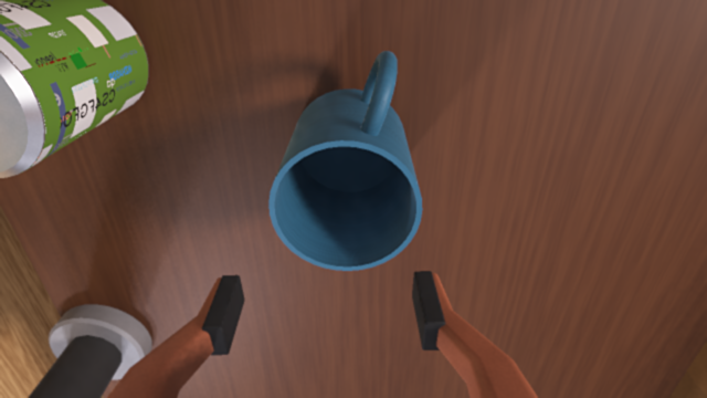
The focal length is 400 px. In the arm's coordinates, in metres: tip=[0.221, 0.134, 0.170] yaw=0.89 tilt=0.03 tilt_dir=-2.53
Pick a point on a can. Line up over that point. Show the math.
Can: at (62, 74)
Going straight down, the gripper lands at: (342, 143)
Offset right in the picture ≈ -0.126 m
Offset up in the picture ≈ 0.069 m
Picture right, in the arm's axes = (cos(yaw), sin(yaw)) = (cos(0.89), sin(0.89)) = (0.629, 0.777)
Picture up, in the arm's axes = (-sin(yaw), cos(yaw)) = (-0.777, 0.629)
Move = offset right · picture right + offset up · picture up = -0.126 · (0.629, 0.777) + 0.069 · (-0.777, 0.629) = (-0.133, -0.055) m
Goal = tip + move = (0.221, 0.134) + (-0.133, -0.055) = (0.088, 0.079) m
Length of the move = √((-0.133)² + (-0.055)²) = 0.144 m
Lined up before moving (within 0.02 m)? 0.144 ≥ 0.02, so no
